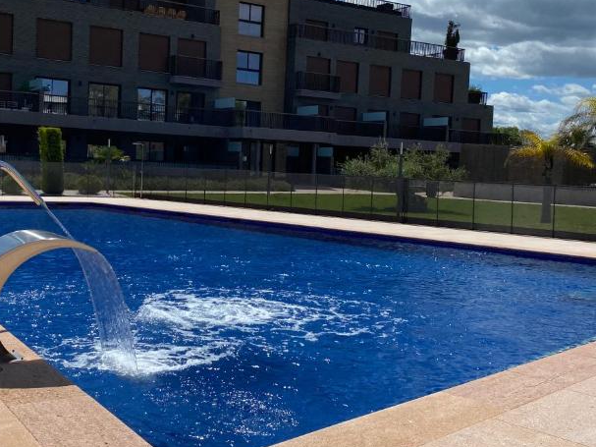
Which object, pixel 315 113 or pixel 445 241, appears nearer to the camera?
pixel 445 241

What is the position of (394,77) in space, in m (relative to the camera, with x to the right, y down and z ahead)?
(6.30, -9.63, 49.30)

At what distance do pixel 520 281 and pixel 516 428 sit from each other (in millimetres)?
9001

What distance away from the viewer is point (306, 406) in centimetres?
646

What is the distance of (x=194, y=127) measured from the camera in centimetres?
3944

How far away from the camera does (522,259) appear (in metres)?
15.4

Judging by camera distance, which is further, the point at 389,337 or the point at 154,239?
the point at 154,239

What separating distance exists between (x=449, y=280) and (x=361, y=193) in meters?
10.7

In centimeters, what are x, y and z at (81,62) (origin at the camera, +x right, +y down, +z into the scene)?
(-1107, -822, 3727)

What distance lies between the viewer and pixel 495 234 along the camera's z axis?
19.4 metres

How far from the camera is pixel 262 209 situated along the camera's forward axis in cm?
2475

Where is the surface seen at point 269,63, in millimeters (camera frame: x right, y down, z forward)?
(-1739, -9716, 44997)

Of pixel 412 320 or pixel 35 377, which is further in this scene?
pixel 412 320

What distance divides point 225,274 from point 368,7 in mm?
41444

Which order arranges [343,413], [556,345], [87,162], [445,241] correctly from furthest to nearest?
[87,162], [445,241], [556,345], [343,413]

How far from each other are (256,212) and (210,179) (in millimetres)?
5478

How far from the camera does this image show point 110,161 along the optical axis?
32951 mm

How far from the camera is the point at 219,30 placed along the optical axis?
138 ft

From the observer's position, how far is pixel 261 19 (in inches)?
1761

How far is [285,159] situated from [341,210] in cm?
2105

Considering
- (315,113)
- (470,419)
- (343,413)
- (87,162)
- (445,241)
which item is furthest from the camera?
(315,113)

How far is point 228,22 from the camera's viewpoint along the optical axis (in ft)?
142

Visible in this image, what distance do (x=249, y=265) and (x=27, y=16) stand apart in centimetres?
2700
